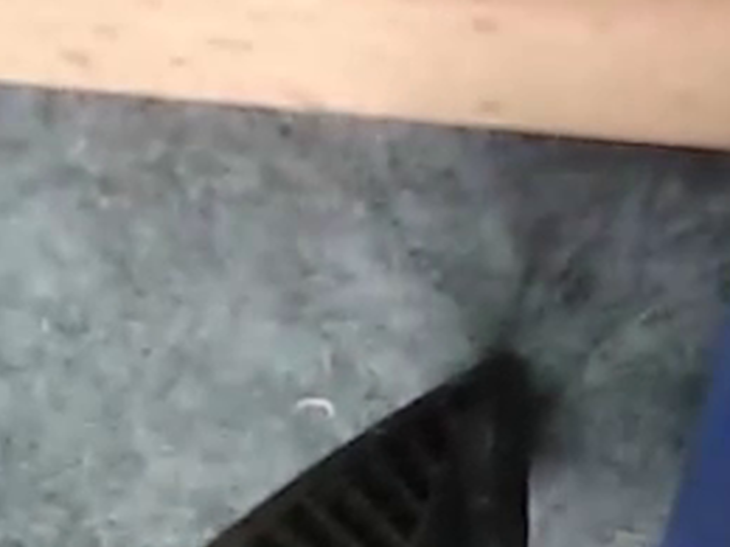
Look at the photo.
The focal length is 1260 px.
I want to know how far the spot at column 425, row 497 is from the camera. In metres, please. Maybe 0.109 meters.
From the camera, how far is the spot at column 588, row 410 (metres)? The spot at column 588, row 410 sits about 0.120 meters away.
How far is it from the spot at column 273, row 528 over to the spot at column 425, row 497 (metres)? They're about 0.014 meters apart.
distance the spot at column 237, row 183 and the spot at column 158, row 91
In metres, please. It's about 0.012 meters.
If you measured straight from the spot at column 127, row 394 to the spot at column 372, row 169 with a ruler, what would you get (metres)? It's about 0.034 meters.
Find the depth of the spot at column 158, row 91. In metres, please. Looks like 0.108 meters.
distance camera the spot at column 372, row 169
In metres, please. It's about 0.113 meters away.
